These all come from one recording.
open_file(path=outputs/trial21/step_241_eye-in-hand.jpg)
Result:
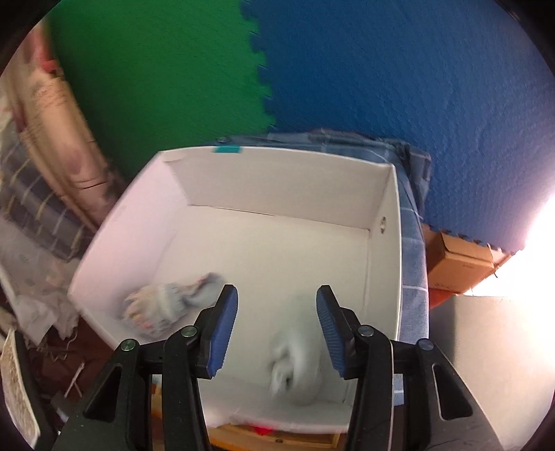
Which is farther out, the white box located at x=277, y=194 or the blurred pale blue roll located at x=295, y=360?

the white box

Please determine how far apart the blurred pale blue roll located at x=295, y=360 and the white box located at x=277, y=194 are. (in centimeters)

19.9 cm

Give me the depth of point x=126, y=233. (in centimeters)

22.4 cm

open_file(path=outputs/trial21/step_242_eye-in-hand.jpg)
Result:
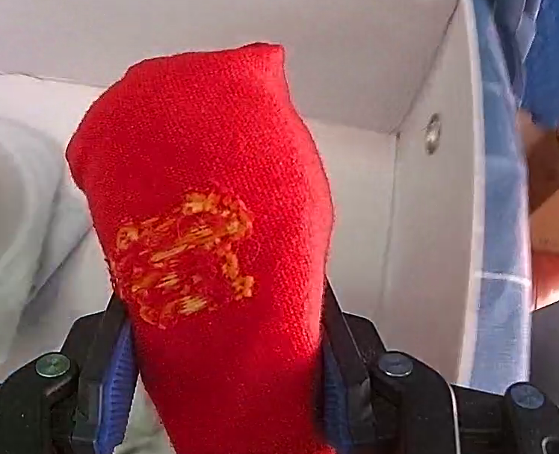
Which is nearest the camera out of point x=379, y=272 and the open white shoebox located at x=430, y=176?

the open white shoebox located at x=430, y=176

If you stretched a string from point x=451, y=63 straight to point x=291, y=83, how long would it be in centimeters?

9.2 cm

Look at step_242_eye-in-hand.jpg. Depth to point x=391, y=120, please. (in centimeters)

25.1 cm

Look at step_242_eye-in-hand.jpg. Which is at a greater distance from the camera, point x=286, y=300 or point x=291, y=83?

point x=291, y=83

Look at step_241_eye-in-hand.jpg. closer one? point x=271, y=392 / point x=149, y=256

point x=271, y=392

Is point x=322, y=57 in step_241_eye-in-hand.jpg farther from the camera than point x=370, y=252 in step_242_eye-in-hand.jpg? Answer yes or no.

yes

